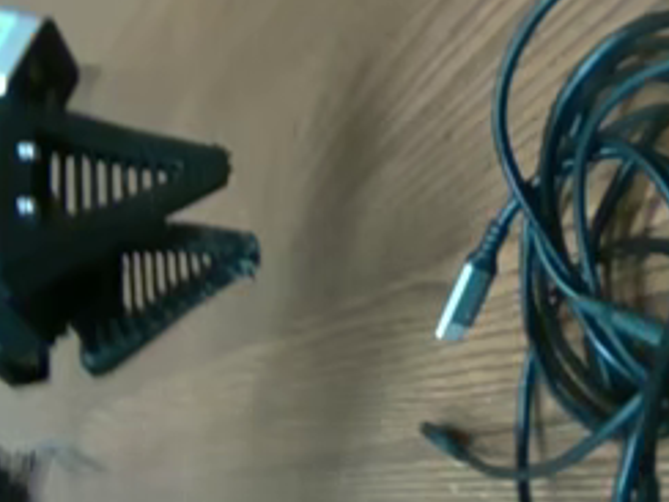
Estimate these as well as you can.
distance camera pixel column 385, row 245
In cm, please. It's 43.3 centimeters away.
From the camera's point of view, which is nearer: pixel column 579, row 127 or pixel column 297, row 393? That's pixel column 579, row 127.
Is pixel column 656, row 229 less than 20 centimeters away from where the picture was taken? No.
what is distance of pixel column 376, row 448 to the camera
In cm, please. Its depth is about 43.1 centimeters.
